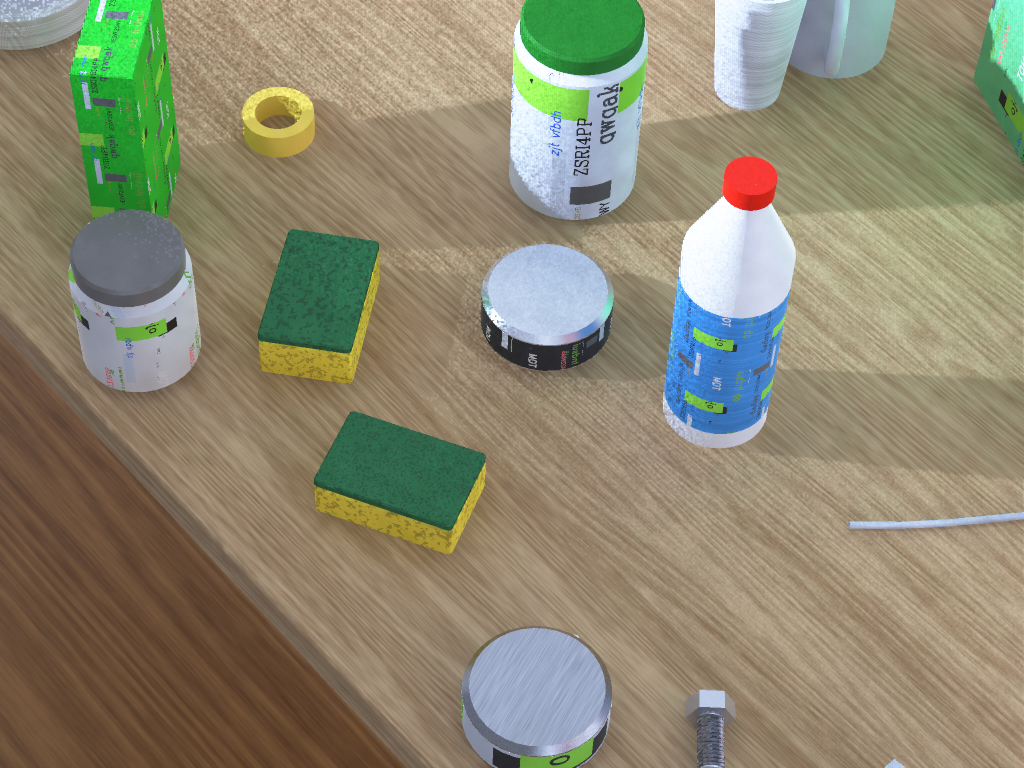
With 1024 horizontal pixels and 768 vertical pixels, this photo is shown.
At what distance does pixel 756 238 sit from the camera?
134.6cm

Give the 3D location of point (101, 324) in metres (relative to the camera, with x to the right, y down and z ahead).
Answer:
(-0.250, -0.036, 1.437)

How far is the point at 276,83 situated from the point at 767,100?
346 millimetres

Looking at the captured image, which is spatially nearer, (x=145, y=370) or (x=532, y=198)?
(x=145, y=370)

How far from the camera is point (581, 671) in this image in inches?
52.50

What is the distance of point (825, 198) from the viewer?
1.611 metres

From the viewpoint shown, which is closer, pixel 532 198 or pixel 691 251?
pixel 691 251

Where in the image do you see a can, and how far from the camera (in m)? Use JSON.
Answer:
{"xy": [536, 700], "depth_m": 1.321}

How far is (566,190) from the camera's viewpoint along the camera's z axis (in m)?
1.562

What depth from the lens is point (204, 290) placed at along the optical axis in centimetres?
154.5

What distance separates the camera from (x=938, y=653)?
138.9cm

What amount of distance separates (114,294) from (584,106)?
322mm

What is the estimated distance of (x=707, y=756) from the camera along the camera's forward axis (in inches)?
52.02

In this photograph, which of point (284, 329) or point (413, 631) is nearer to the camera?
point (413, 631)

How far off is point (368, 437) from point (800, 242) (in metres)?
0.344

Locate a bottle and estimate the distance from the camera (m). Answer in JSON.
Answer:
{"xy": [729, 312], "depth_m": 1.374}

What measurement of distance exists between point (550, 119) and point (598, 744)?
1.369 feet

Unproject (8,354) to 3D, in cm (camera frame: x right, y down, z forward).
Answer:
(-55.1, -3.2, 257.8)

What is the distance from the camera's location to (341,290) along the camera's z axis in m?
1.499
